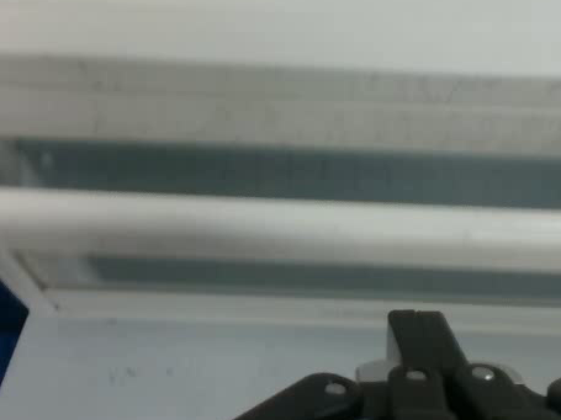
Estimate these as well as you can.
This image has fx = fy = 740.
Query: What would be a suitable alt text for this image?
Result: A black robot gripper in front of a white structure with horizontal bars and grey panels.
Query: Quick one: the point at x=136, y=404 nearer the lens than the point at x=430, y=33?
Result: no
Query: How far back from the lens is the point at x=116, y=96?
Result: The distance between the lens and the point at x=116, y=96 is 270mm.
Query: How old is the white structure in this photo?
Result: Can't tell from the photo
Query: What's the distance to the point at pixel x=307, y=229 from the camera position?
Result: Relative to the camera, the point at pixel x=307, y=229 sits at a depth of 245mm.
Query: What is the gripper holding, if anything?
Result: Nothing that can be seen
